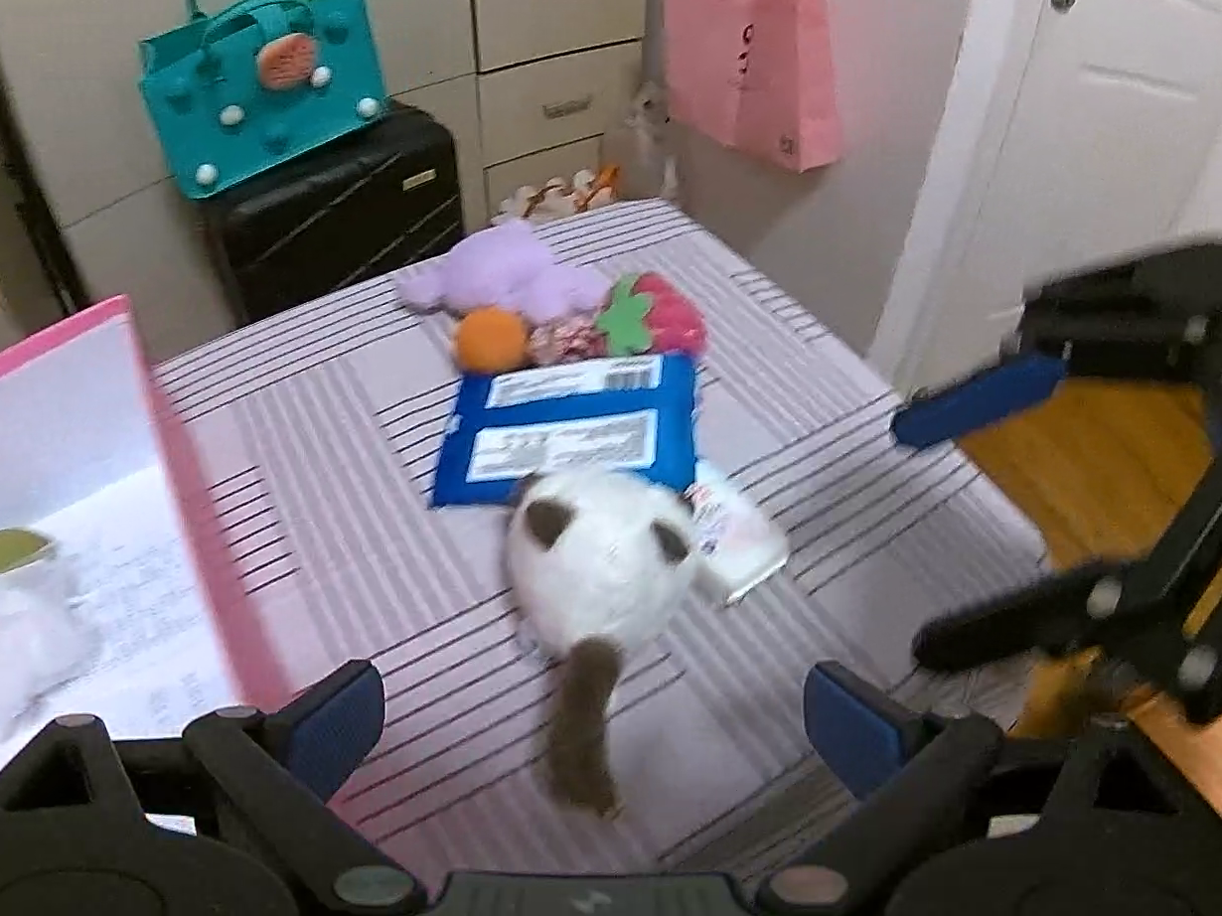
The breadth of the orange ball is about 0.04 metres.
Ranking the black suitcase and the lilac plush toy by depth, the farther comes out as the black suitcase.
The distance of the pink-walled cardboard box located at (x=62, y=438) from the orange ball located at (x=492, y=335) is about 0.24 metres.
